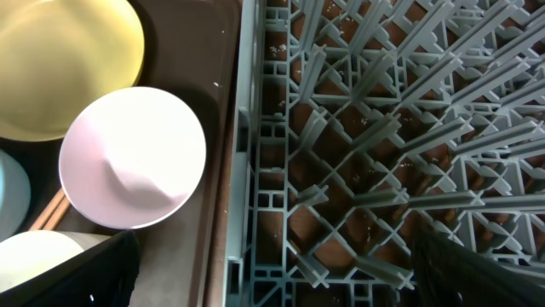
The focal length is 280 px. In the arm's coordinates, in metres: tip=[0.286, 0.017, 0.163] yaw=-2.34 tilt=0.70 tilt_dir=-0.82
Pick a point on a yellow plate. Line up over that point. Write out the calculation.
Yellow plate: pixel (72, 39)
Where the gripper would land: (263, 239)
Offset right in the image ~ -0.210 m
Offset up in the image ~ 0.206 m
Image right, in the arm's axes = (cos(yaw), sin(yaw)) = (cos(-2.34), sin(-2.34)) = (-0.696, -0.718)
Image up, in the arm's axes = (-sin(yaw), cos(yaw)) = (0.718, -0.696)
Move = offset right * image right + offset up * image up = -0.210 * (-0.696, -0.718) + 0.206 * (0.718, -0.696) = (0.294, 0.007) m
Target = tip + move = (0.286, 0.017) + (0.294, 0.007) = (0.580, 0.024) m
Distance to move = sqrt(0.294**2 + 0.007**2) = 0.294 m
Lined up already (within 0.02 m)? 0.294 >= 0.02, so no
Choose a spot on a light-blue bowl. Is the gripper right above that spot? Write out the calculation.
Light-blue bowl: pixel (14, 178)
Where the gripper would land: (263, 239)
Offset right in the image ~ -0.228 m
Offset up in the image ~ 0.051 m
Image right, in the arm's axes = (cos(yaw), sin(yaw)) = (cos(-2.34), sin(-2.34)) = (-0.696, -0.718)
Image up, in the arm's axes = (-sin(yaw), cos(yaw)) = (0.718, -0.696)
Move = offset right * image right + offset up * image up = -0.228 * (-0.696, -0.718) + 0.051 * (0.718, -0.696) = (0.195, 0.128) m
Target = tip + move = (0.286, 0.017) + (0.195, 0.128) = (0.481, 0.145) m
Distance to move = sqrt(0.195**2 + 0.128**2) = 0.233 m
Lined up (within 0.02 m)? 0.233 >= 0.02, so no
